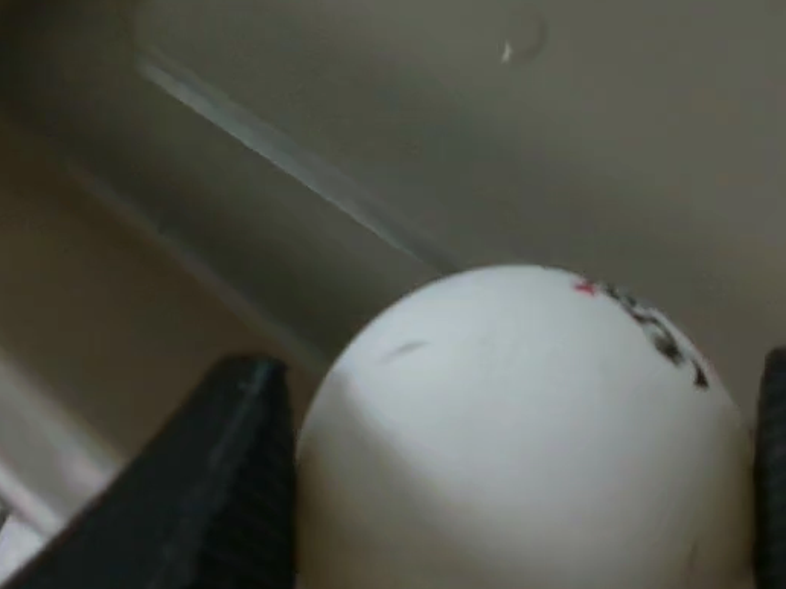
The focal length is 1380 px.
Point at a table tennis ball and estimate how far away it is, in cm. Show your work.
Position in the image: (526, 454)
Edges: (299, 445), (748, 445)
Span in the image = 748 − 299 = 449 px
Real span ≈ 3.7 cm
Distance = focal length × real span ÷ span in the image = 1380 × 3.7 ÷ 449 = 11.4 cm
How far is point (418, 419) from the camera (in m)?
0.106
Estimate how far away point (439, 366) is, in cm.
10.7
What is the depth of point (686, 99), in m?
0.286
